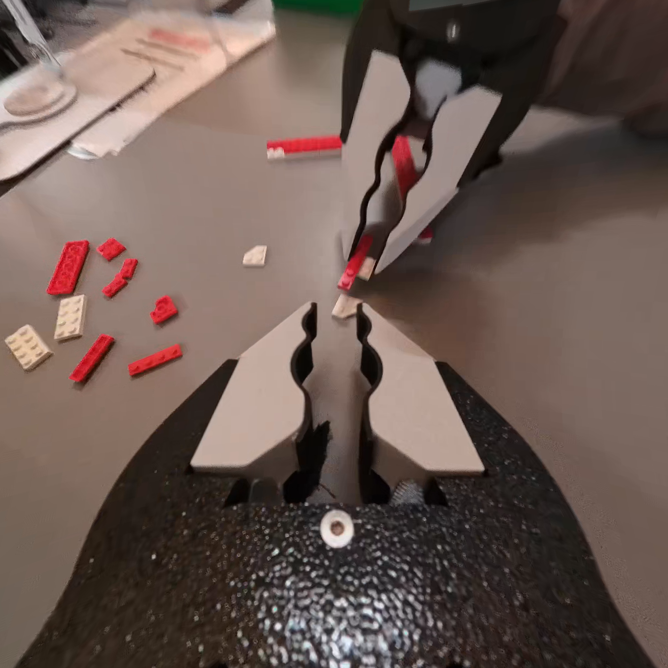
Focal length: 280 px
Could you estimate how far the spot at pixel <67, 29> is from the camera? Use centimetres.
240.4

does the spot at pixel <155, 33> sit further than 20 centimeters away from the lens
Reply YES or NO.
YES

What distance separates the spot at pixel <1, 550> from the camera? Use centimetres.
14.1

Estimate the camera's range to the spot at pixel <344, 420>. Use centimetres.
15.9

